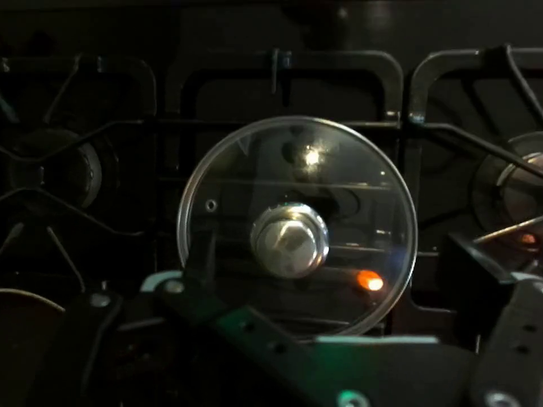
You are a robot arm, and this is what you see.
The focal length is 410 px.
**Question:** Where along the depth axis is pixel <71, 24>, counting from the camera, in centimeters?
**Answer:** about 40.3 centimeters

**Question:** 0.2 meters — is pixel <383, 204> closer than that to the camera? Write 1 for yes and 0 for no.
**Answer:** 0

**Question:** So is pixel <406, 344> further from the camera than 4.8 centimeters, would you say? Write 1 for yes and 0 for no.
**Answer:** 1

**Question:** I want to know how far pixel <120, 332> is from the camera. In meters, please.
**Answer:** about 0.100 meters

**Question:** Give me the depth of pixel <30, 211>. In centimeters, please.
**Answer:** about 44.5 centimeters

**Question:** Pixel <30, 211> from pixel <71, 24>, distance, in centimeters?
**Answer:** about 20.4 centimeters

